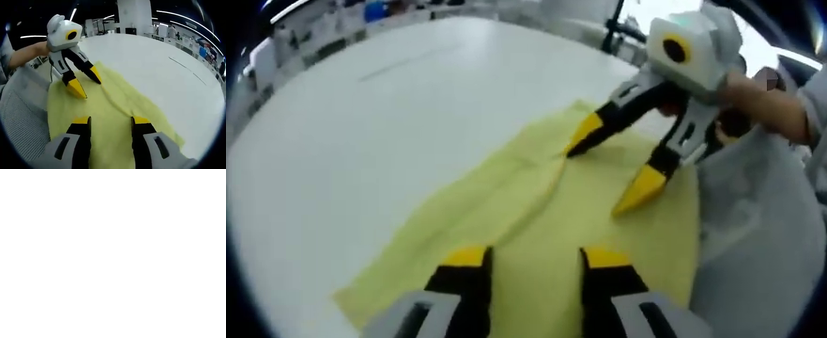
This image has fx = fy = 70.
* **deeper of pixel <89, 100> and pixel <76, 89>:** Pixel <89, 100>
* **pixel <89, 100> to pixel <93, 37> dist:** 128.6 cm
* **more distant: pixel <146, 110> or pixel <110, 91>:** Pixel <110, 91>
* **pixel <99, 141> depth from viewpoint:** 9.5 cm
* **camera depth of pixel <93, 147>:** 8.6 cm
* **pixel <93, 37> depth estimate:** 108.6 cm
